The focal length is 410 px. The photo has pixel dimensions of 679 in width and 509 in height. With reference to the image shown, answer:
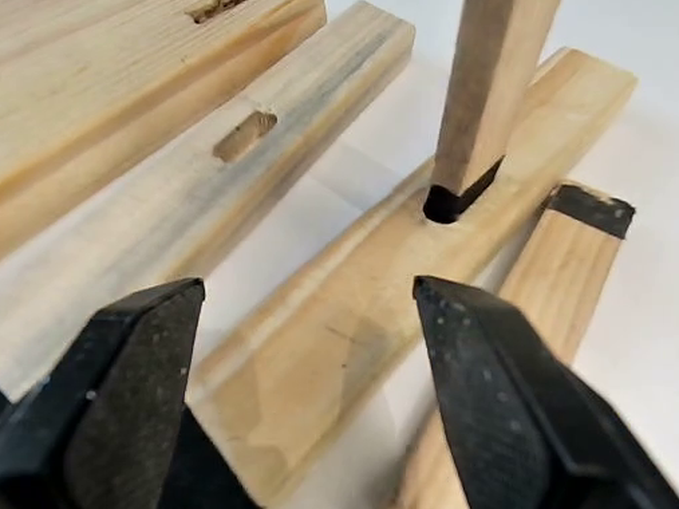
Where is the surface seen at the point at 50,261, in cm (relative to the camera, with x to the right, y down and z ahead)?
(-9.3, 0.2, 12.7)

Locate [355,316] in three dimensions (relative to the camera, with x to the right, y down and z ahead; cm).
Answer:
(0.4, 1.8, 11.4)

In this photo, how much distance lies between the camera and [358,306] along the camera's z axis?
0.12m

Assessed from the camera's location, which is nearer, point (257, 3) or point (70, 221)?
point (70, 221)

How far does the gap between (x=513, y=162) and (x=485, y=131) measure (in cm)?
4.3

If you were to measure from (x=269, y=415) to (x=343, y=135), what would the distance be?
0.425 feet

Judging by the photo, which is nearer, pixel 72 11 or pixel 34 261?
pixel 34 261

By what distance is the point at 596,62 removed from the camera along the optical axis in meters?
0.19

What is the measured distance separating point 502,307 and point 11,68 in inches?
8.13

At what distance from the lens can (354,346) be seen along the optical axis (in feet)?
0.36

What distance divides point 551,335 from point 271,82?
148 mm

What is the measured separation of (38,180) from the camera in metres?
0.14

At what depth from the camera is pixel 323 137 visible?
0.572ft

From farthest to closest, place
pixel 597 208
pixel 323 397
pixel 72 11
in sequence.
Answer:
1. pixel 72 11
2. pixel 597 208
3. pixel 323 397

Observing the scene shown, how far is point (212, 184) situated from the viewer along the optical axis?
146mm

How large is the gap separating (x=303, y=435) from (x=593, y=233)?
11.2cm

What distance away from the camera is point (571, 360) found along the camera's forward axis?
113 mm

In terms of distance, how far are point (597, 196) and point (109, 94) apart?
18.5 centimetres

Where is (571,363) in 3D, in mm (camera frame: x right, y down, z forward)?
(63, 30, 113)

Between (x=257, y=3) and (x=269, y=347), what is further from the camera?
(x=257, y=3)

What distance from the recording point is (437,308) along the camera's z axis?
87 mm

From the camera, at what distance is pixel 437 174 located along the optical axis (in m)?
0.12

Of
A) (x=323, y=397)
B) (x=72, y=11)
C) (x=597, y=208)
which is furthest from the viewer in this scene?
(x=72, y=11)
